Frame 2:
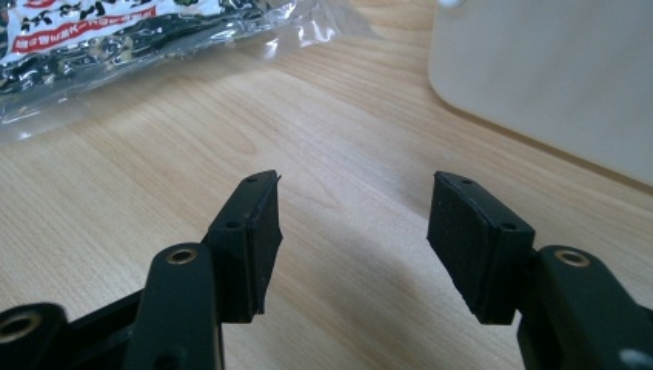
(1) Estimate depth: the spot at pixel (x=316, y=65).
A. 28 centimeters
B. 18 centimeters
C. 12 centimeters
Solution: B. 18 centimeters
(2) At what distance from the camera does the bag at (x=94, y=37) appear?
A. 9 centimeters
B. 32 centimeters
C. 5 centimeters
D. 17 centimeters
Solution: D. 17 centimeters
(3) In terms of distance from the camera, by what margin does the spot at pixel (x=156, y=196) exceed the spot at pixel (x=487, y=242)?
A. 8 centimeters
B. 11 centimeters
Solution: A. 8 centimeters
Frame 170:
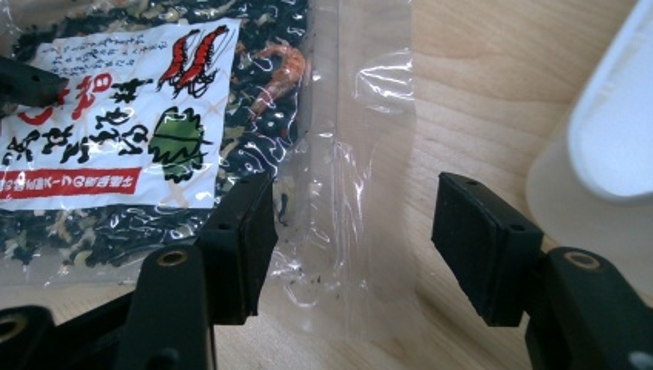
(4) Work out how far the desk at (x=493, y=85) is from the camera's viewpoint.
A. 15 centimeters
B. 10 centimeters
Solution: A. 15 centimeters
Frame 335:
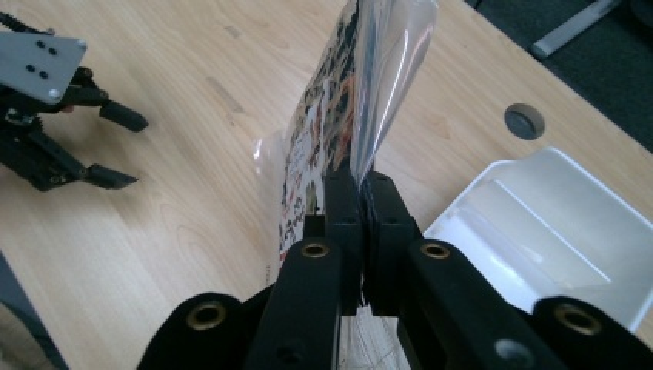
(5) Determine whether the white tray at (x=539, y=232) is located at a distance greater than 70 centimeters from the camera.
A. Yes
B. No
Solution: B. No
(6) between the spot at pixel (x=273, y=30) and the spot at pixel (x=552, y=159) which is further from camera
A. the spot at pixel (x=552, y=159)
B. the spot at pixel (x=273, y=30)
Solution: B. the spot at pixel (x=273, y=30)
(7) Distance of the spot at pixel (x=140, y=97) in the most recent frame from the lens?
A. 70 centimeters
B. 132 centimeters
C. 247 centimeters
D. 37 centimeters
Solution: D. 37 centimeters
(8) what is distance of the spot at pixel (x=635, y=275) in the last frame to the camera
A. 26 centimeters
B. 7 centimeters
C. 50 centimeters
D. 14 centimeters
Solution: A. 26 centimeters
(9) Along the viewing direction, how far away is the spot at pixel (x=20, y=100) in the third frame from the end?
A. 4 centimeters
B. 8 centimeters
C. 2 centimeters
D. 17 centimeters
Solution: D. 17 centimeters
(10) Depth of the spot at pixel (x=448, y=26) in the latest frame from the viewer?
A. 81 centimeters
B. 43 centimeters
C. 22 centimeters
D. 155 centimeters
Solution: B. 43 centimeters
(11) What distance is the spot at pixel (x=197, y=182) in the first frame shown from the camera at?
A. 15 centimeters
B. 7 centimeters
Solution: A. 15 centimeters
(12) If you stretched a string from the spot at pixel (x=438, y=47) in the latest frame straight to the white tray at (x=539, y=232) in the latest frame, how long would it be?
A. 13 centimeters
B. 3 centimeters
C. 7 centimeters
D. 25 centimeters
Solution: D. 25 centimeters
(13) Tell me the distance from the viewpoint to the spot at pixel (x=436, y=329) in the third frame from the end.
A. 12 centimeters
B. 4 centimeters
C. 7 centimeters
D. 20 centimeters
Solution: A. 12 centimeters
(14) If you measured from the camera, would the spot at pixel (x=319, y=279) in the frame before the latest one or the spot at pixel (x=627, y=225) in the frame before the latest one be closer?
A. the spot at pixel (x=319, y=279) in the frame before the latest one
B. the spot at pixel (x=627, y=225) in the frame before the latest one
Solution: B. the spot at pixel (x=627, y=225) in the frame before the latest one
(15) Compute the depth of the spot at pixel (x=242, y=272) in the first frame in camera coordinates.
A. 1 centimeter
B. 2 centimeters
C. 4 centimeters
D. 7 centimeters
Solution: D. 7 centimeters
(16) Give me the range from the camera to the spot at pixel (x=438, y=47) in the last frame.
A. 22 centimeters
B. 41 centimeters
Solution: B. 41 centimeters
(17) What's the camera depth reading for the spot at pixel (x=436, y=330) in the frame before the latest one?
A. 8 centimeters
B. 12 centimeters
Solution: B. 12 centimeters
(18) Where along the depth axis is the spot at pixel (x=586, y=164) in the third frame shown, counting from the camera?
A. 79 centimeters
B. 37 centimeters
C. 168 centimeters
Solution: B. 37 centimeters
